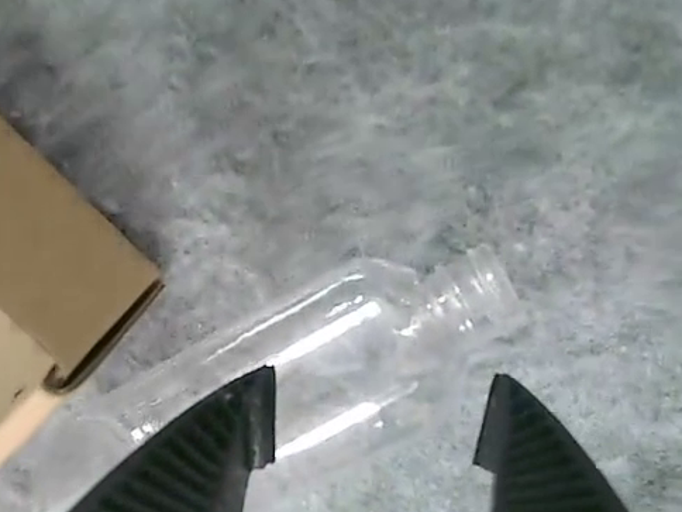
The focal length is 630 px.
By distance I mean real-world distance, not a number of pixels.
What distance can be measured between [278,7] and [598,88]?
69mm

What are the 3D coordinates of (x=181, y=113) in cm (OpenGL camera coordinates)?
(-3.5, 3.1, -14.1)

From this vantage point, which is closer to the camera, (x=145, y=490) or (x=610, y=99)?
(x=145, y=490)

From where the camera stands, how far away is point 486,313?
0.499 ft

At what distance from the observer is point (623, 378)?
0.157 metres

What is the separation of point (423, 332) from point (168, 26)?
89mm

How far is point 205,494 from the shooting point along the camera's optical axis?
0.314ft

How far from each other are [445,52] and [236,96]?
0.045m

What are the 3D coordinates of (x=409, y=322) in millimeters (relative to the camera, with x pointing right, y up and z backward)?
(17, -16, -153)

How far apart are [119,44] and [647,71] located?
0.366 ft

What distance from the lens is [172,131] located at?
0.143 metres

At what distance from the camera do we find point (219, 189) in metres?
0.147

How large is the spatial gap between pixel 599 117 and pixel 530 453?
75 mm

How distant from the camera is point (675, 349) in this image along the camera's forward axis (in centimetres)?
15.5

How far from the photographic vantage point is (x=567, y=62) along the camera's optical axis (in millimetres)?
136

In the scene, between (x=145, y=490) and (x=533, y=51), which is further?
(x=533, y=51)

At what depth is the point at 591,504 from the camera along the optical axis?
9.2 centimetres

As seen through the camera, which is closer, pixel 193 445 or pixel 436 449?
pixel 193 445

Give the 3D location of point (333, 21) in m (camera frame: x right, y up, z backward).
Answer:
(-0.002, 0.048, -0.134)

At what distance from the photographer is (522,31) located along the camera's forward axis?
13.4cm
